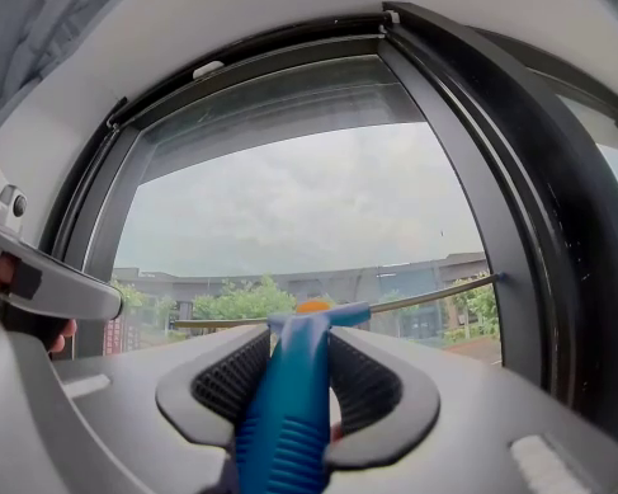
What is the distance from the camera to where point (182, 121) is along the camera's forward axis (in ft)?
1.359

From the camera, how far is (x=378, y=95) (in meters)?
0.287

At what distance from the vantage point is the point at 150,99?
1.072 ft

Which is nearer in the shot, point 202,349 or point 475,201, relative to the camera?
point 202,349

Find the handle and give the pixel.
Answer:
[287, 429]

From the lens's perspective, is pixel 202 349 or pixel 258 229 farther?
pixel 258 229

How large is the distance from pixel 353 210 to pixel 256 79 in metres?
0.445

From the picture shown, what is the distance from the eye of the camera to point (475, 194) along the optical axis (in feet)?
0.551

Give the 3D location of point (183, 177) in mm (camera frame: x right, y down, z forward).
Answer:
(-273, -150, 353)

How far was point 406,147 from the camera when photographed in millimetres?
249

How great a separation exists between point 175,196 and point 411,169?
0.438 meters

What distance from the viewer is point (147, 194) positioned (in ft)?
1.226

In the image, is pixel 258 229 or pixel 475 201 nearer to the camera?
pixel 475 201

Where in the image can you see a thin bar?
(425,296)

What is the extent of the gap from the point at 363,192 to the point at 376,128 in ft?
0.407

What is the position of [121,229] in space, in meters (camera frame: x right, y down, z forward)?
(-0.486, -0.040, 0.371)

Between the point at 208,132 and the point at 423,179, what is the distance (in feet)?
1.478

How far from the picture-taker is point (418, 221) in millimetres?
219

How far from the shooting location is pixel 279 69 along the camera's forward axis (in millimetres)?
363
